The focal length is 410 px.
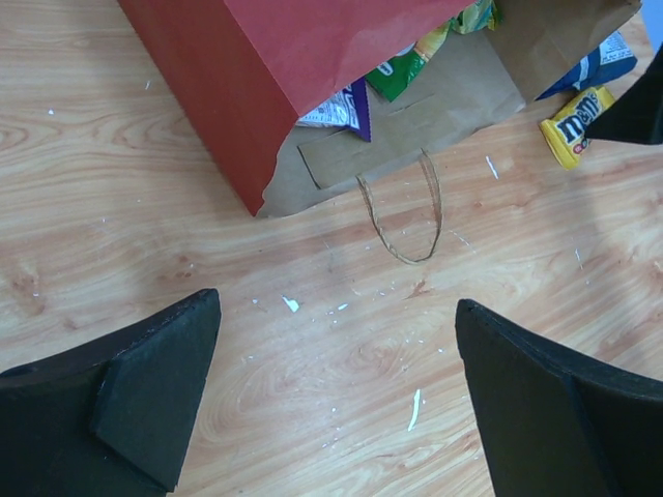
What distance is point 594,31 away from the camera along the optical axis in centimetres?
30.9

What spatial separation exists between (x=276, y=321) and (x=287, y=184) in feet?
0.348

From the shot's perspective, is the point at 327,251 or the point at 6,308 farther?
the point at 327,251

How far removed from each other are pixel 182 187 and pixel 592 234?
0.439 metres

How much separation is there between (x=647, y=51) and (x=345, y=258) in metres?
0.575

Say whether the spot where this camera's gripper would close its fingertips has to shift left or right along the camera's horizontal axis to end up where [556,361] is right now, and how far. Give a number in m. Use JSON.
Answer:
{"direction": "right", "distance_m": 0.048}

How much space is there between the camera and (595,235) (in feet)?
1.516

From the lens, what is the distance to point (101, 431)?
0.077 metres

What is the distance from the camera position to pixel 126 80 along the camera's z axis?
28.6 centimetres

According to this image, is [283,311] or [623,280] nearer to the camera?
[283,311]

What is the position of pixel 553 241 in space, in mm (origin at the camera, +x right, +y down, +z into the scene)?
(233, -11, 434)

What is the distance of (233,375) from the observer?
28.4 centimetres

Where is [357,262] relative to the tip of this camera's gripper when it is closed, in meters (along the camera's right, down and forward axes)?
(0.017, -0.010, 0.187)

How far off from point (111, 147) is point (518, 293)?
37.6 centimetres

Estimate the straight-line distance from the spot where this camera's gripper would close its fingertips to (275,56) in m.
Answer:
0.101

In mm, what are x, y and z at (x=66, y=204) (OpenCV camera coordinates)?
(-176, -31, 260)

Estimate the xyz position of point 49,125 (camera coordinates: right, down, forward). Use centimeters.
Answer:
(-19.0, -8.3, 26.2)

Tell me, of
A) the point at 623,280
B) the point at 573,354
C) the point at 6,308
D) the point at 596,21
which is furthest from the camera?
the point at 623,280

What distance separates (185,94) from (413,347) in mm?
261

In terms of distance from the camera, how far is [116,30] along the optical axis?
0.288 metres

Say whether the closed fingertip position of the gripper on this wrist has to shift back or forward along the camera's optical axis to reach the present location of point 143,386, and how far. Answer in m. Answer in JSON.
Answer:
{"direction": "back", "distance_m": 0.056}

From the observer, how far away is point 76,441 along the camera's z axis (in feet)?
0.228

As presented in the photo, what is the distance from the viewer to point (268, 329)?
0.299 metres

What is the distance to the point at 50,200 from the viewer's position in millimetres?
256

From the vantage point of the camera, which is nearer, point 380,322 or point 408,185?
point 380,322

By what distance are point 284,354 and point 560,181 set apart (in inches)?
14.35

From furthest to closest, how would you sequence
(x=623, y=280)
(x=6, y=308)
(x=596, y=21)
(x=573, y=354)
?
(x=623, y=280) → (x=596, y=21) → (x=6, y=308) → (x=573, y=354)
